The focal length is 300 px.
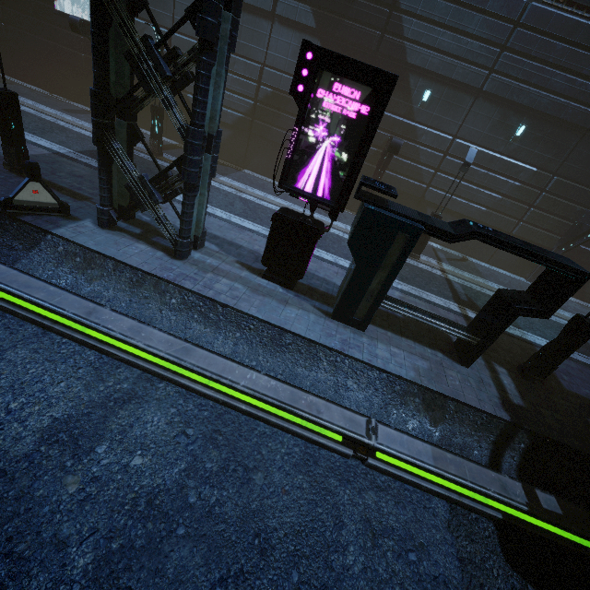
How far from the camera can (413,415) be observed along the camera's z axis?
7.73 meters

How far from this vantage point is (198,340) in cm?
780

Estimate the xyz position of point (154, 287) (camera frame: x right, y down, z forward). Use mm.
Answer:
(-3872, -216, 8125)

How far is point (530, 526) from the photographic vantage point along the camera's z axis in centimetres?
643

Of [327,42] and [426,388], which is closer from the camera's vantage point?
[426,388]

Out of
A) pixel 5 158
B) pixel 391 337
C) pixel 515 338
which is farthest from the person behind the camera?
pixel 515 338

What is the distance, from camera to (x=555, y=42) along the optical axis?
46.8ft

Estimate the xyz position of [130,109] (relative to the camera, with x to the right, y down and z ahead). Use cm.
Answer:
(-457, -516, 820)

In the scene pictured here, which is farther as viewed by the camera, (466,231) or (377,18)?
(377,18)

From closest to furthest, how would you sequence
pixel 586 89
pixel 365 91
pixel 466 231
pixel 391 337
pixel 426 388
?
pixel 365 91
pixel 466 231
pixel 426 388
pixel 391 337
pixel 586 89

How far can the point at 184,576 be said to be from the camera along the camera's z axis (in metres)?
4.34

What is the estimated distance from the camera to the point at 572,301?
18.8 metres

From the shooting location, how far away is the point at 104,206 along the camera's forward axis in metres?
8.79

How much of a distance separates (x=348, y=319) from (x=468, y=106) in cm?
1562

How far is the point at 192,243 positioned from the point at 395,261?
237 inches

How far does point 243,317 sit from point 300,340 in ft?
5.41

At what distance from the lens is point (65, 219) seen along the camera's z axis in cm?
890

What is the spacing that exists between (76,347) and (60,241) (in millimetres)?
3395

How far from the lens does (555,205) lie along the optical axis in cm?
1739

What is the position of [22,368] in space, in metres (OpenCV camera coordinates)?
(-5.59, 1.50, 6.05)

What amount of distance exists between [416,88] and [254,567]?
69.2 ft

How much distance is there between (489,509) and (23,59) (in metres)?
34.6

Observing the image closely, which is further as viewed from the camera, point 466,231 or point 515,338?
point 515,338
